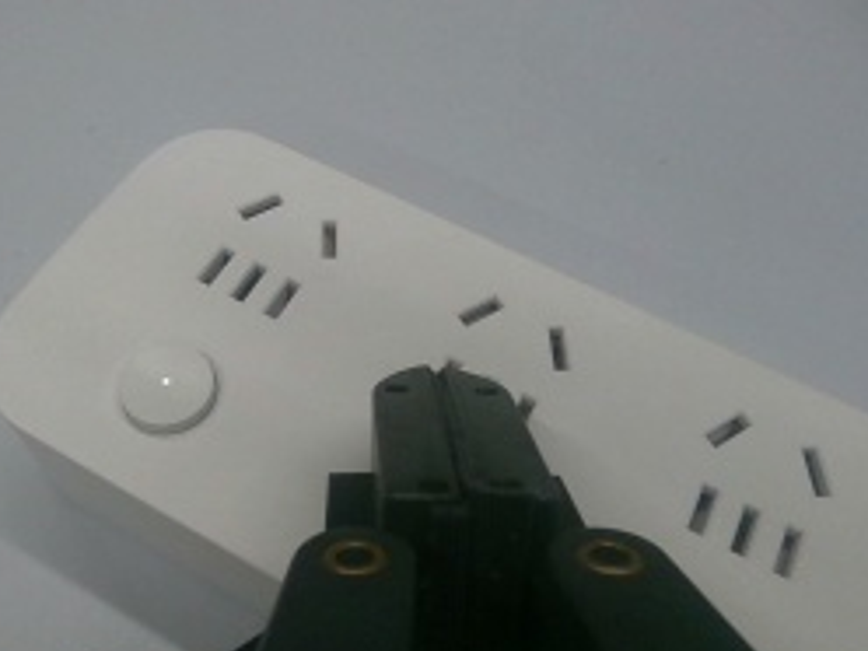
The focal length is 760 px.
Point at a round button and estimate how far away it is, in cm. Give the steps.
Pixel: (166, 390)
Edge pixels: (120, 390), (218, 390)
Size in pixels = 218 − 120 = 98 px
Actual size ≈ 1.5 cm
Distance = focal length × actual size ÷ size in pixels = 760 × 1.5 ÷ 98 = 11.6 cm
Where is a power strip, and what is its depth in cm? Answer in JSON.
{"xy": [309, 302], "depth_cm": 12.4}
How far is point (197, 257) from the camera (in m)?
0.128
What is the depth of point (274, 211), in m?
0.133
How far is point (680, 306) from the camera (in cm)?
16.5
